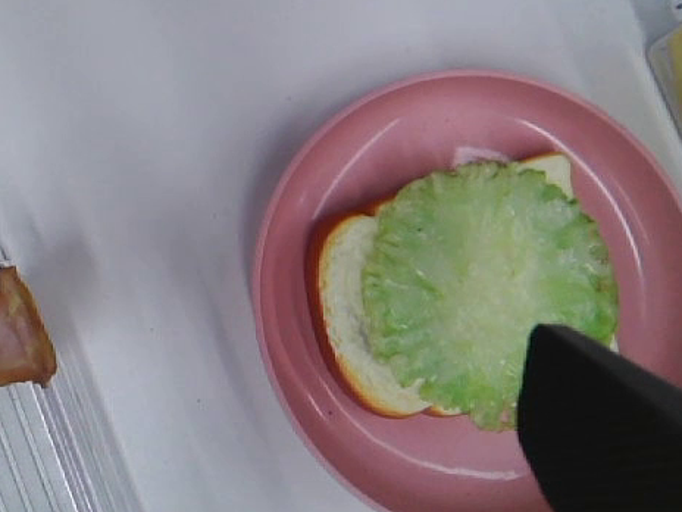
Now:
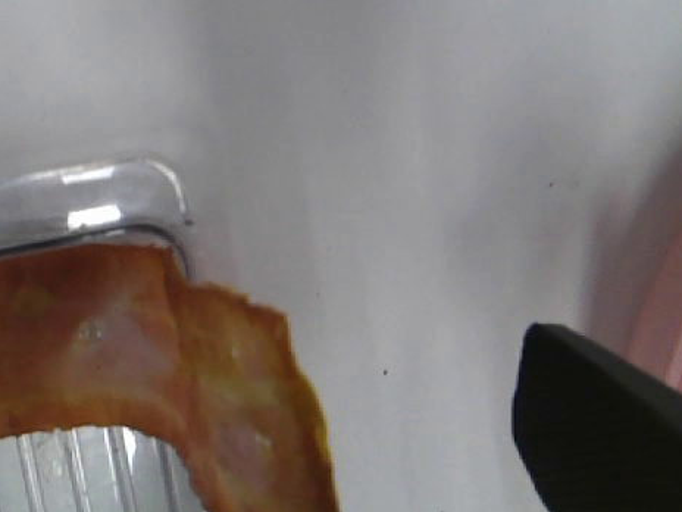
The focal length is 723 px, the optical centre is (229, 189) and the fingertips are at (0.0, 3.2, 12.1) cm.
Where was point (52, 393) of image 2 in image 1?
out of view
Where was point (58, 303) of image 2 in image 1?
out of view
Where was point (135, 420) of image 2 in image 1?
[17, 377]
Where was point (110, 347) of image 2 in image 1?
[0, 344]
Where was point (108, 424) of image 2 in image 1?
[4, 384]
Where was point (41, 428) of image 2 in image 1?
out of view
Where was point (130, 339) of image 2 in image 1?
[9, 337]
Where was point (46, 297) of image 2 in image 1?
out of view
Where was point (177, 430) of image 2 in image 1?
[38, 374]
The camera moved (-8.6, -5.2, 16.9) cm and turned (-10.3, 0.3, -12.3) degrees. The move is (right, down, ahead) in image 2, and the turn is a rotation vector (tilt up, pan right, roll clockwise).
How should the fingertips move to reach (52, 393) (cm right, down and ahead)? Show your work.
In image 1: out of view, so can't triangulate
Depth by eye ~ 17.1 cm
Right of the camera = (x - centre x) * depth / focal length = (52 - 229) * 17.1 / 723 = -4.2 cm
Down from the camera = (y - centre y) * depth / focal length = (393 - 189) * 17.1 / 723 = 4.8 cm
Offset = (right, down, depth) - fingertips = (-4.2, 4.8, 17.1) - (0.0, 3.2, 12.1) = (-4.2, 1.6, 5.0) cm
Would the fingertips close on that exact spot? no
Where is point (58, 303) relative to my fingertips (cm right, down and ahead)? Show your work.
In image 1: out of view, so can't triangulate
Depth by eye ~ 17.1 cm
Right of the camera = (x - centre x) * depth / focal length = (58 - 229) * 17.1 / 723 = -4.0 cm
Down from the camera = (y - centre y) * depth / focal length = (303 - 189) * 17.1 / 723 = 2.7 cm
Offset = (right, down, depth) - fingertips = (-4.0, 2.7, 17.1) - (0.0, 3.2, 12.1) = (-4.0, -0.5, 5.0) cm
Would the fingertips close on that exact spot? no
